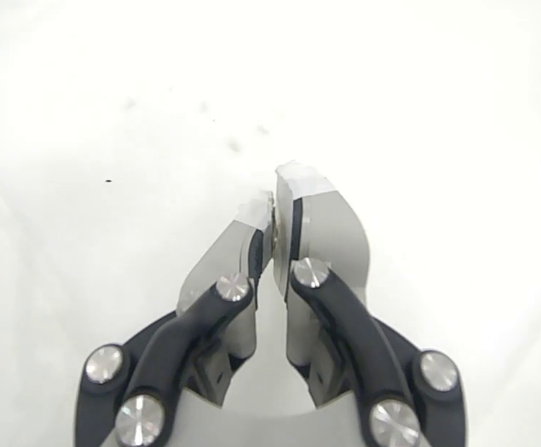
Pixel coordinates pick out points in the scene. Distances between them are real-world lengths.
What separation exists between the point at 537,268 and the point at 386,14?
0.587 feet

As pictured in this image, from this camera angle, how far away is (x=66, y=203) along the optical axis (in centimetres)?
16.4

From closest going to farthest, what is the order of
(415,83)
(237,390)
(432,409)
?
(432,409) → (237,390) → (415,83)

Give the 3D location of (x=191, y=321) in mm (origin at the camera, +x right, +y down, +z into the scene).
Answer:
(-17, 21, 79)

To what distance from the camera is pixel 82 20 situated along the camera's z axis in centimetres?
19.7

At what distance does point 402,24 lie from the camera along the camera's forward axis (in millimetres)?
219

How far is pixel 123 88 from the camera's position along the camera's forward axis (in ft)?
0.607

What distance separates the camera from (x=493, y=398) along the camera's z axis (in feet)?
0.521

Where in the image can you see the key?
(280, 232)

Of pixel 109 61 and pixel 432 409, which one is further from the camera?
pixel 109 61

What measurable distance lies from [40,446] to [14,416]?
17mm

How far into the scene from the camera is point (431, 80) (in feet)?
0.680

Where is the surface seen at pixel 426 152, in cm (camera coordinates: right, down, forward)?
(8.8, -4.0, 19.1)

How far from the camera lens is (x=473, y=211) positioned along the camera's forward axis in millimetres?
184

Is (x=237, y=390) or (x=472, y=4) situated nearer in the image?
(x=237, y=390)

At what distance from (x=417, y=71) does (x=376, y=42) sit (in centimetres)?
3.1

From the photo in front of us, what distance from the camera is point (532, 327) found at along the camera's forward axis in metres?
0.170

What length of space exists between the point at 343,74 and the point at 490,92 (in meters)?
0.093
